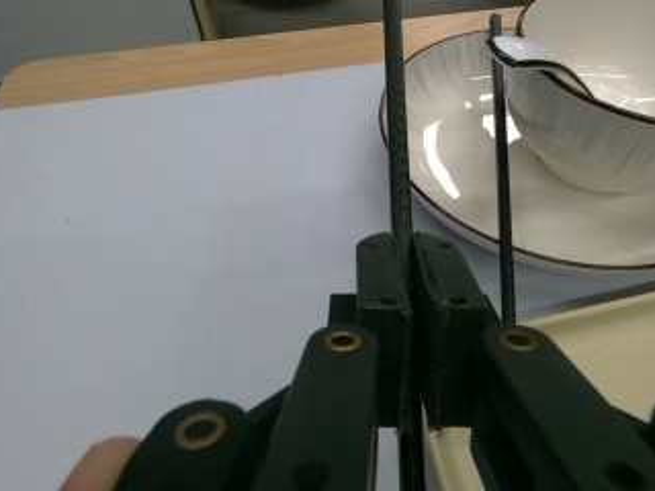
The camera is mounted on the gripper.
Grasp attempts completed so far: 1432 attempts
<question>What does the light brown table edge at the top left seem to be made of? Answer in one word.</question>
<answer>Wood</answer>
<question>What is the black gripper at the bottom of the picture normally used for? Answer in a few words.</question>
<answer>Grasping and holding objects</answer>
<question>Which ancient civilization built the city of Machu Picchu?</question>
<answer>Machu Picchu was built by the Inca civilization.</answer>
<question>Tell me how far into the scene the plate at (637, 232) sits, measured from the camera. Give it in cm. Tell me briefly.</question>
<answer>About 19.6 cm.</answer>
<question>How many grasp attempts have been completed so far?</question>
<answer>1432 grasp attempts have been completed so far.</answer>
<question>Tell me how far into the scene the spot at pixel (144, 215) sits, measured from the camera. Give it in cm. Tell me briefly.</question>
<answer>23.3 cm from the camera.</answer>
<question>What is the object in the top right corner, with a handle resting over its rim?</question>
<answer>A white bowl</answer>
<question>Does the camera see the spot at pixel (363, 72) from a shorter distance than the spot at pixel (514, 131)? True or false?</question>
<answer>False</answer>
